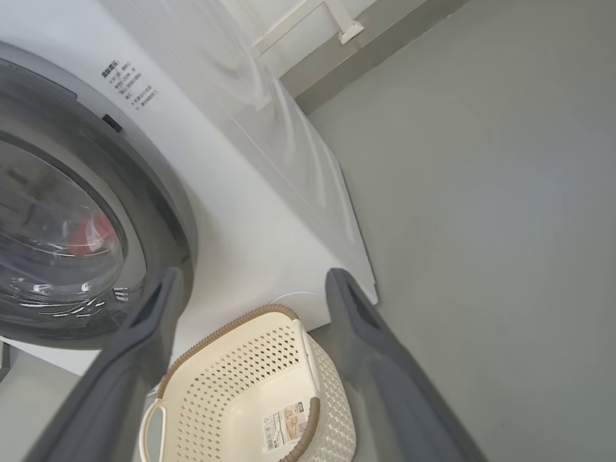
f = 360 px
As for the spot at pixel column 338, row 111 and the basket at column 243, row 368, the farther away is the spot at pixel column 338, row 111.
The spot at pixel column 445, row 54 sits 86.7 cm from the camera.
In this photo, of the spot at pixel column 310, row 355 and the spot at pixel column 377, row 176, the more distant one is the spot at pixel column 377, row 176.
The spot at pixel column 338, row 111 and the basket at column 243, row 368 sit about 70.2 cm from each other.
